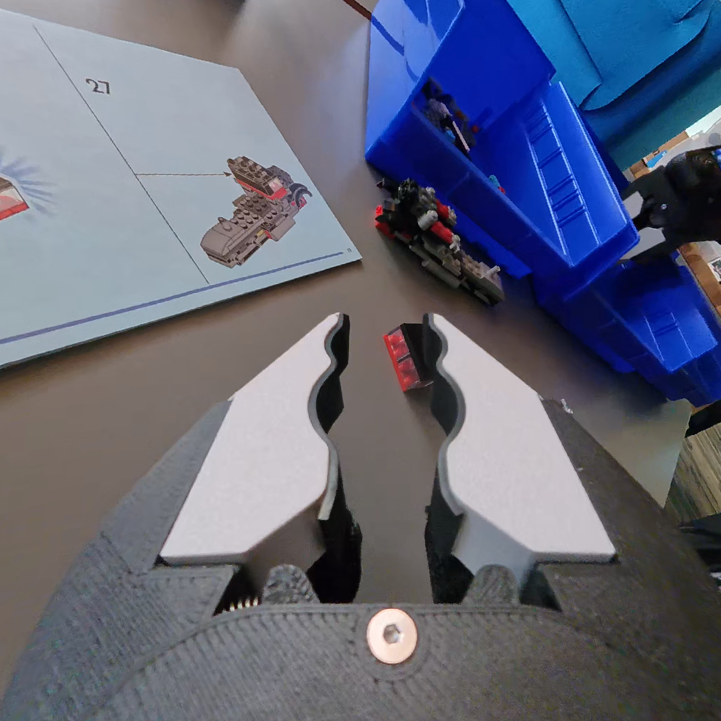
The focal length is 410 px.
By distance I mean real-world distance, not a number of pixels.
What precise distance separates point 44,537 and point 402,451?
13.1 centimetres

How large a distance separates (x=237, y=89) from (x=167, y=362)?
171 mm

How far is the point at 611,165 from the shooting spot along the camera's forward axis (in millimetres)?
530

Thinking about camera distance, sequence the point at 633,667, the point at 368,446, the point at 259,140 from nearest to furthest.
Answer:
the point at 633,667 → the point at 368,446 → the point at 259,140

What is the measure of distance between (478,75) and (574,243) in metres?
0.263

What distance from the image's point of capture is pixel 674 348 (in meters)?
0.448

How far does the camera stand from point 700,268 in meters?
1.300

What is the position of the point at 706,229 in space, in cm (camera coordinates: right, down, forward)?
(40.3, -15.3, 44.3)

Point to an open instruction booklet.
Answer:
(91, 194)

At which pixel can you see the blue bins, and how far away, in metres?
[494, 97], 0.486 metres

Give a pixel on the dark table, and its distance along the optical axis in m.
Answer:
(66, 482), 0.110 m

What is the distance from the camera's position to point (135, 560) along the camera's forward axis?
0.065 m

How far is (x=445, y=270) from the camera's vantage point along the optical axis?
0.909 ft

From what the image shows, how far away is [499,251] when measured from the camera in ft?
1.129

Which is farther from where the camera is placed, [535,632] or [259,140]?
[259,140]

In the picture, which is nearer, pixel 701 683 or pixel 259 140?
pixel 701 683

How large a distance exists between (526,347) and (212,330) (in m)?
0.267

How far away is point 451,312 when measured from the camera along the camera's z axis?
280 millimetres

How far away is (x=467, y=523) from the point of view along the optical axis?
68 millimetres

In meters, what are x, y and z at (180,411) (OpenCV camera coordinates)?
(-0.058, 0.017, 0.136)
